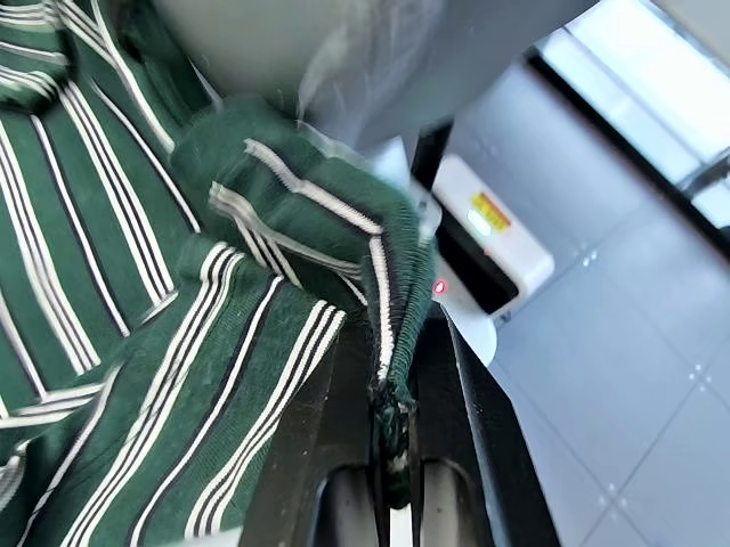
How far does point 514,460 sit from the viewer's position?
55 millimetres

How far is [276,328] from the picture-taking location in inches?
4.37

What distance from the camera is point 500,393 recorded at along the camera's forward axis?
6.3 centimetres

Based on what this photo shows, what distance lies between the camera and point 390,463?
6.3 cm

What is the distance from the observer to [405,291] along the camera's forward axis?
7.2cm

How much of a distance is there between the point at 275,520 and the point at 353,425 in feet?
0.06

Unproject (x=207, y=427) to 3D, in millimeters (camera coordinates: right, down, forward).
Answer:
(-54, 43, 110)

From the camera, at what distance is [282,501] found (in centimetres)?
5.2

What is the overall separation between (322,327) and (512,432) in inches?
2.41

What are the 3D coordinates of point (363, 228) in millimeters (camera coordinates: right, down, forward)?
(-3, -16, 86)

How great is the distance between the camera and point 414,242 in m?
0.08

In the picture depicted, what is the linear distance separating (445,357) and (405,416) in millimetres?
14

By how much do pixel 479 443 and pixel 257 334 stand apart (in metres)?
0.08

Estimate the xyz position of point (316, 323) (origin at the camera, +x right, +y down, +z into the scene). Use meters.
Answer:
(-0.018, 0.009, 0.107)

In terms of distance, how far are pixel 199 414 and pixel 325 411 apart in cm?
7.3

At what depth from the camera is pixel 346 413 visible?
0.06m

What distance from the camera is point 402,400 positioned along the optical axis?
6.3 cm

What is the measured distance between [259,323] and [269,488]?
0.217 ft
